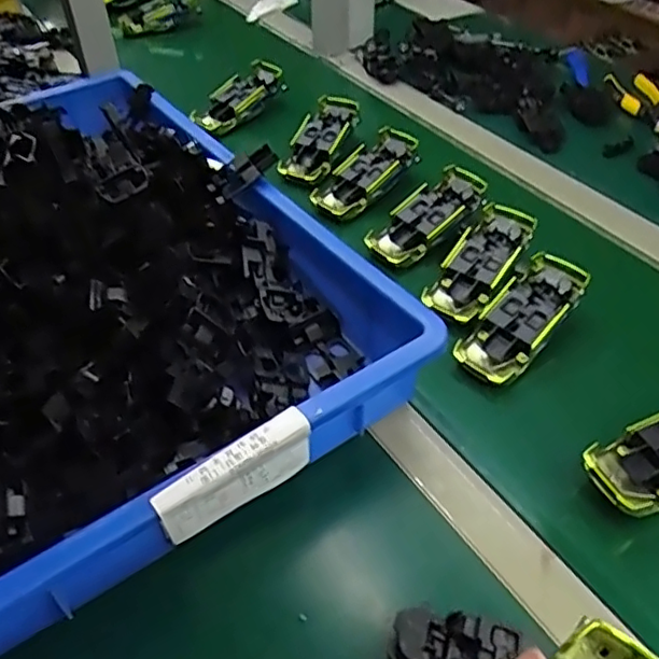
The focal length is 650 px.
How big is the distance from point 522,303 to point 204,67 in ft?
2.60

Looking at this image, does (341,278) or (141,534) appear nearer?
(141,534)

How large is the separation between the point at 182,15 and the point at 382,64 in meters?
0.37

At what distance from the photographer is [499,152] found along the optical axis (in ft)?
2.57

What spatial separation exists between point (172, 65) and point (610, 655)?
1068 millimetres

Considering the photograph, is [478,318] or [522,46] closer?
[478,318]

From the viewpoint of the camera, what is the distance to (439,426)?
0.48 m

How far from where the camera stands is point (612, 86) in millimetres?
881

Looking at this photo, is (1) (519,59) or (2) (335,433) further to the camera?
(1) (519,59)

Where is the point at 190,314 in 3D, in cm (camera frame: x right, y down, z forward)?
(-10.2, -1.1, 47.5)

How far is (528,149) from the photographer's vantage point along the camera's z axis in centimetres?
78.7

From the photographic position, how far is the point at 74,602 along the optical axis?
374mm

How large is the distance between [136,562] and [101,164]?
30.5cm

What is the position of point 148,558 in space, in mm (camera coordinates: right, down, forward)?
(-111, 140, 398)

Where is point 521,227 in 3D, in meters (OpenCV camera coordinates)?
(0.181, -0.096, 0.610)

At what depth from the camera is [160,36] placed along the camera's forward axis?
1.06 metres

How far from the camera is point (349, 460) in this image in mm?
462

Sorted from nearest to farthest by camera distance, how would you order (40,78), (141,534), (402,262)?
(141,534) < (402,262) < (40,78)

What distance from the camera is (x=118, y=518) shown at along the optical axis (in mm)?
348

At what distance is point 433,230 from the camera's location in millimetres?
633

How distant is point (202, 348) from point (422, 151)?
41.3cm

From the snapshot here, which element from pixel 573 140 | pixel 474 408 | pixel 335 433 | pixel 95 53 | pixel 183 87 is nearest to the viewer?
pixel 335 433

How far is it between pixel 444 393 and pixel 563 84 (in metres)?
0.58
